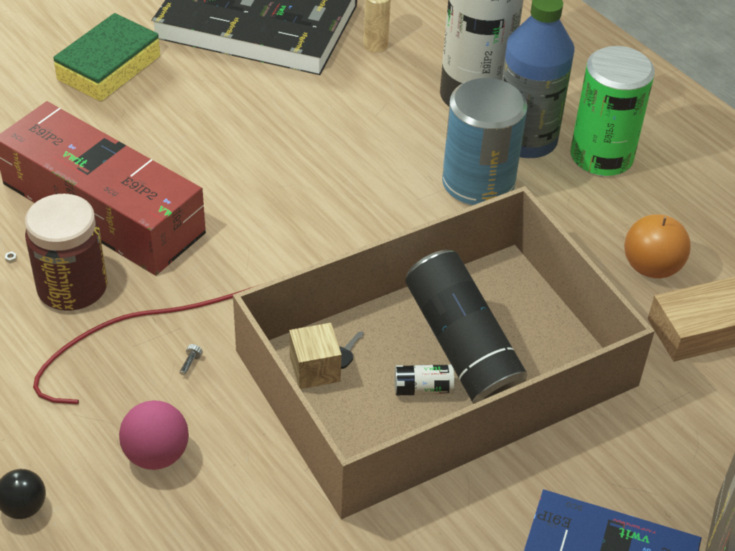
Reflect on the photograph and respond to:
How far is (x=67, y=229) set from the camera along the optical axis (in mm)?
1192

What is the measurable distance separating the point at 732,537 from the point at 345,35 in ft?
2.676

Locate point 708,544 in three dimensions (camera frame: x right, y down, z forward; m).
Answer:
(0.272, 0.215, 1.093)

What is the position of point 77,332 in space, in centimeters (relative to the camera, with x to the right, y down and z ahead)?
(-26.2, 5.2, 123.7)

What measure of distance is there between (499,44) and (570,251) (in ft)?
0.888

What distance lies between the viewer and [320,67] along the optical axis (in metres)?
1.497

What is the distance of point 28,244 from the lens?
3.954 ft

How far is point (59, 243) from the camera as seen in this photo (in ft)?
3.892

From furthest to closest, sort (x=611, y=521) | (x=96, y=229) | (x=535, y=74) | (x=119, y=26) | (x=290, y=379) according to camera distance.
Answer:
(x=119, y=26), (x=535, y=74), (x=96, y=229), (x=290, y=379), (x=611, y=521)

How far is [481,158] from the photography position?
1.314 meters

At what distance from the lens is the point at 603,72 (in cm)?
132.2

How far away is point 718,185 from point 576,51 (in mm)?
248

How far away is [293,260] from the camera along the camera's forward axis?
1.307 meters

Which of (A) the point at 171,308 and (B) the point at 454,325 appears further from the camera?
(A) the point at 171,308

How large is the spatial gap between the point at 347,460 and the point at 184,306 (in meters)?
0.273

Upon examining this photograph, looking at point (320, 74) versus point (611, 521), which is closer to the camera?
point (611, 521)

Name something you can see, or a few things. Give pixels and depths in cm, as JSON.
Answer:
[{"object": "can", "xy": [464, 326], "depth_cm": 116.5}, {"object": "bolt", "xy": [192, 354], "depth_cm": 121.1}]

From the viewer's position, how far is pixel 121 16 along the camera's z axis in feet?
4.937
